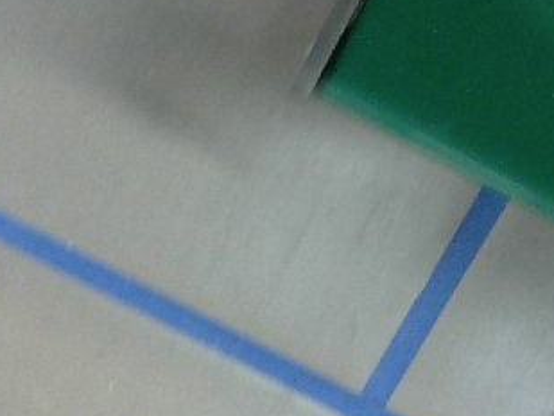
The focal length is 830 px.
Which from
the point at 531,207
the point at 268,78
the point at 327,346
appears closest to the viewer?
the point at 531,207

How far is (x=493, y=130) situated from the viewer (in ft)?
0.638

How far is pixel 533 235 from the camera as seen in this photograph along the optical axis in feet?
0.899

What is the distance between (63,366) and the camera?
0.995 ft

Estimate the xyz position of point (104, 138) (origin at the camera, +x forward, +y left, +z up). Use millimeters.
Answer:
(281, 57, 23)

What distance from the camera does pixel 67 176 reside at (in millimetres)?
286

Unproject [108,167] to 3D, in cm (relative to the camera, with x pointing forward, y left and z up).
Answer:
(28.3, 5.6, 1.4)

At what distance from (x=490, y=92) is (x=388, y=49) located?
0.026m

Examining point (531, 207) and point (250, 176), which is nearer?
point (531, 207)

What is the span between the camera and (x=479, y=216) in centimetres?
27.4

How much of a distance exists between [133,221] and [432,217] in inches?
3.97

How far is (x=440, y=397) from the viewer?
29.3 cm

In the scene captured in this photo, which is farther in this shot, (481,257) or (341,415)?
(341,415)

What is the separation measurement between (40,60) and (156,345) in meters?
0.104

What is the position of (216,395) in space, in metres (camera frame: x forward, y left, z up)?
(0.300, 0.021, -0.065)

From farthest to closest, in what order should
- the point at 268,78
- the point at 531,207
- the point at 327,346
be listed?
the point at 327,346
the point at 268,78
the point at 531,207

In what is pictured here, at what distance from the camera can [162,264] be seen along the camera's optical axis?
29.0 centimetres

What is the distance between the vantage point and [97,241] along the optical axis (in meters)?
0.290

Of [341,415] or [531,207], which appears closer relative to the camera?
[531,207]

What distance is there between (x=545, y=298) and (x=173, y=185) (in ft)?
0.434

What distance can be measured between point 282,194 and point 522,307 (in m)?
0.091

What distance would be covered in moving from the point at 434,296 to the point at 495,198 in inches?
1.58

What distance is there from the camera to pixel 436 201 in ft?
0.900
